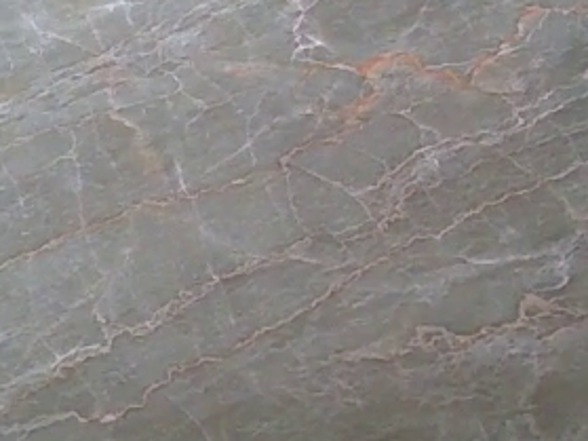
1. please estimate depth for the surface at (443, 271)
0.180 meters.
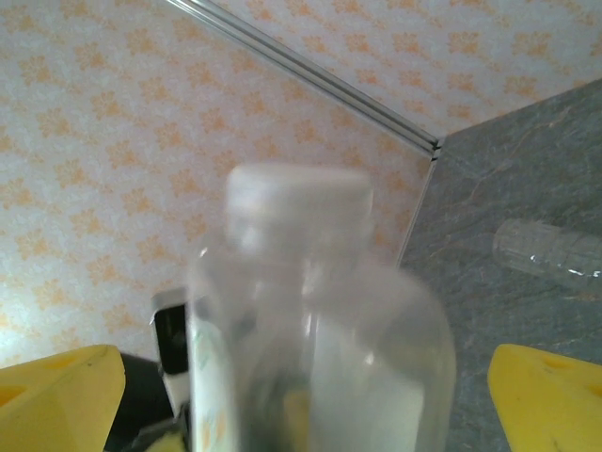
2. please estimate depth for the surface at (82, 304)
0.672 meters.
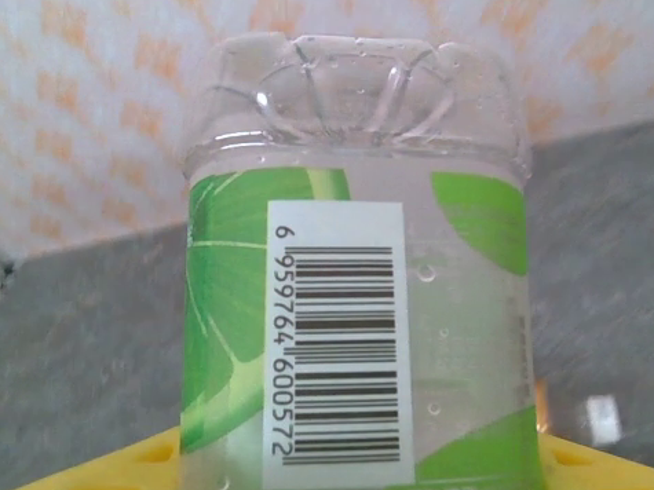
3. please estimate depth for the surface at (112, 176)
0.734 meters.
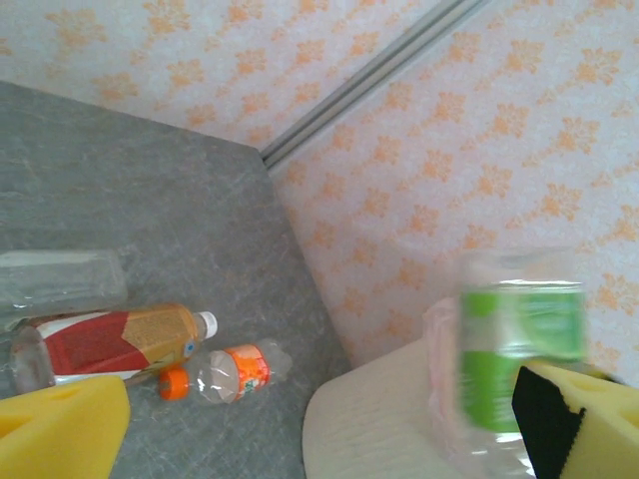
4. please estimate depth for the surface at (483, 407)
0.205 meters.
